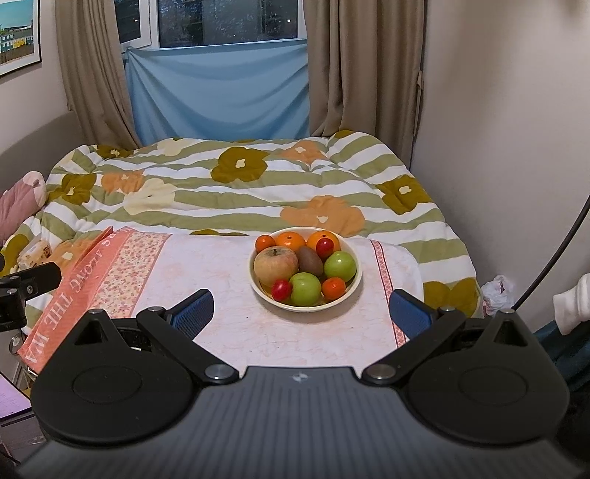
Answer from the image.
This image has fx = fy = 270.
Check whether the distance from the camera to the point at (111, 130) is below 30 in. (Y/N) N
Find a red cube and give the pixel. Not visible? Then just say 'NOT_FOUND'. NOT_FOUND
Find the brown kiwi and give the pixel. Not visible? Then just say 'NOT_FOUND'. (309, 261)
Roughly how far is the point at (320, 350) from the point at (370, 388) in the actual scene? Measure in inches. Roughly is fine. 14
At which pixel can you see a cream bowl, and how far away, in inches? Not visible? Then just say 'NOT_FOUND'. (351, 285), 18 in
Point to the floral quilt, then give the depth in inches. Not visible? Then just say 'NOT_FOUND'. (257, 184), 41 in
